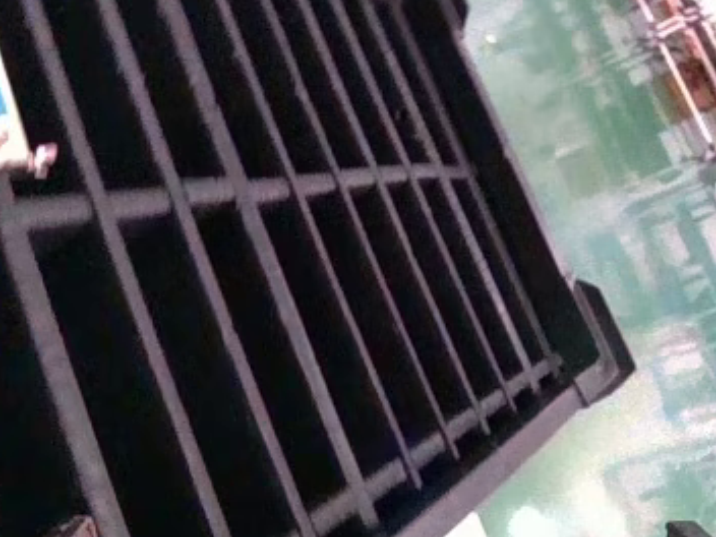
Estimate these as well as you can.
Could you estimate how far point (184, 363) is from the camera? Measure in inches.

12.4 in

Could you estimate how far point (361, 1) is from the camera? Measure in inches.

20.5 in

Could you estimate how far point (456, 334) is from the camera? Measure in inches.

18.3 in

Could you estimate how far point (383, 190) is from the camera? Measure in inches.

17.5 in

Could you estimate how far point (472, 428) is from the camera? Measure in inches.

16.8 in

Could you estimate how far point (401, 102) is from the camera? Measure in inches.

20.1 in

